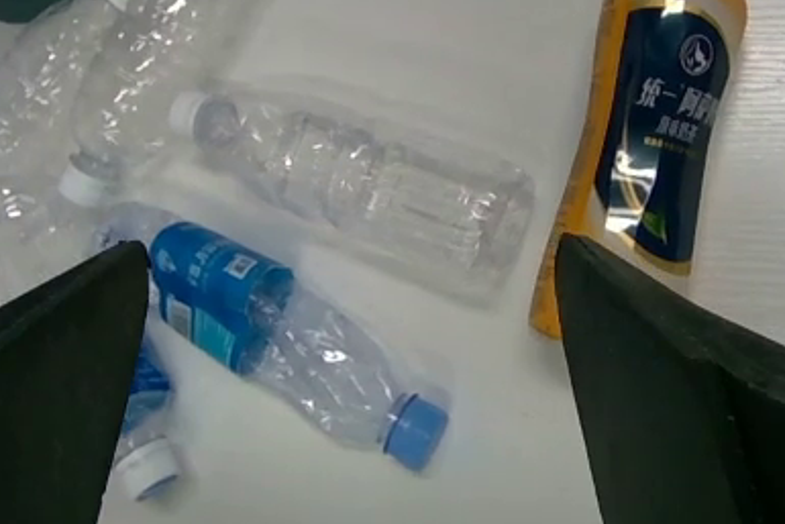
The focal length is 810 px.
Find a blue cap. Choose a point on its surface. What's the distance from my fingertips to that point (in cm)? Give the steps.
Where the fingertips would meet: at (350, 255), depth: about 14.9 cm
Blue cap: at (419, 429), depth: about 38.8 cm
Forward = object depth - fingertip depth = 38.8 - 14.9 = 23.9 cm
Right of the fingertips: about 2.4 cm
Down from the fingertips: about 11.5 cm
Distance = sqrt(forward^2 + right^2 + down^2) = sqrt(23.9^2 + 2.4^2 + 11.5^2) = 26.6 cm
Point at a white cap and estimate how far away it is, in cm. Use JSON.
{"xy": [151, 465], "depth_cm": 44.1}
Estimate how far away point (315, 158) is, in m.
0.463
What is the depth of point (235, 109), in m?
0.468
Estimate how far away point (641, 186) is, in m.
0.335
